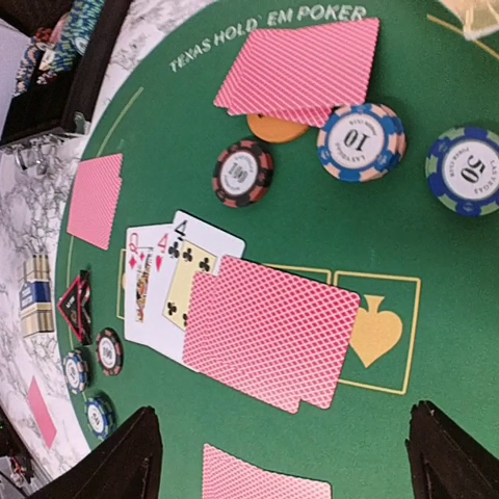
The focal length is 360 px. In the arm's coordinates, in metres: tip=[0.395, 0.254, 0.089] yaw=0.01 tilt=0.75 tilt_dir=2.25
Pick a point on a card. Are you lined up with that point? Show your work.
Card: at (198, 244)
Where the gripper would land, going straight down: (369, 369)
Gap right in the image ≈ -0.110 m
Gap up in the image ≈ 0.069 m
Image right, in the arm's axes = (cos(yaw), sin(yaw)) = (cos(0.01), sin(0.01)) = (1.000, 0.010)
Image up, in the arm's axes = (-sin(yaw), cos(yaw)) = (-0.010, 1.000)
Move = gap right × image right + gap up × image up = -0.110 × (1.000, 0.010) + 0.069 × (-0.010, 1.000) = (-0.111, 0.068) m
Target = tip + move = (0.395, 0.254) + (-0.111, 0.068) = (0.284, 0.322) m
Length of the move = √((-0.111)² + 0.068²) = 0.130 m
Lined up (within 0.02 m)? 0.130 ≥ 0.02, so no
